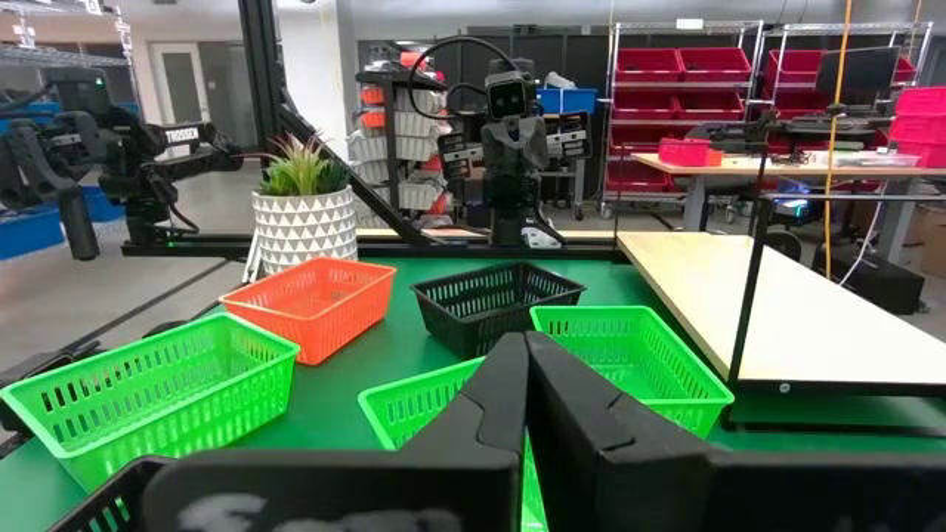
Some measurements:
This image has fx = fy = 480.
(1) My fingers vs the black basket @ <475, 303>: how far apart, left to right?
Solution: Left 0.5 inches
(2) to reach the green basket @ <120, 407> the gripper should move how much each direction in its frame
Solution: Left 11.0 inches / down 6.6 inches / forward 8.0 inches
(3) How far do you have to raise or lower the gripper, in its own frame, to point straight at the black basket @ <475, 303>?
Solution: Down 6.7 inches
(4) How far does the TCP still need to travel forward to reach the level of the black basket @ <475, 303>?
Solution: 15.9 inches
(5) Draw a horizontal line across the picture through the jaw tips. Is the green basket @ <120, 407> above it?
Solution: No
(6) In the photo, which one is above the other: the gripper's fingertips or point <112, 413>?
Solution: The gripper's fingertips
